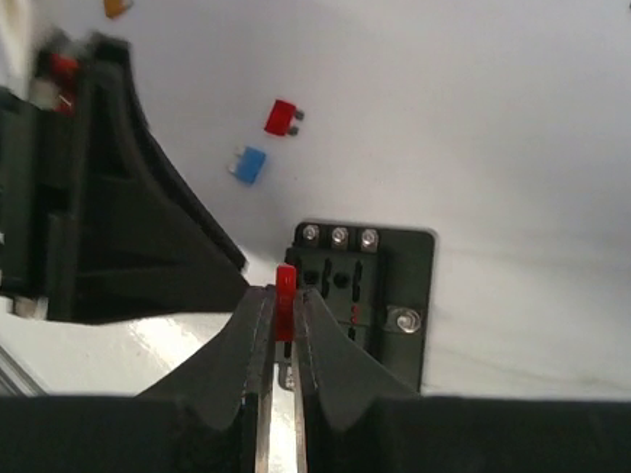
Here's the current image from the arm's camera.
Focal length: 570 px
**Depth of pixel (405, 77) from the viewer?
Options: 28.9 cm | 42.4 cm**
28.9 cm

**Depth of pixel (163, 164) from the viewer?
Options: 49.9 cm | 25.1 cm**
25.1 cm

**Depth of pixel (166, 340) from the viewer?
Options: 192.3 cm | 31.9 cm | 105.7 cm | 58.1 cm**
31.9 cm

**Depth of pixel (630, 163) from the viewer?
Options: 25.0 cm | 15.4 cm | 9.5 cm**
25.0 cm

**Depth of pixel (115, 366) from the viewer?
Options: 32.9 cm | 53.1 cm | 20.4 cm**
32.9 cm

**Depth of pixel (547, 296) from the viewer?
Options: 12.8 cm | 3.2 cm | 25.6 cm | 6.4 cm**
25.6 cm

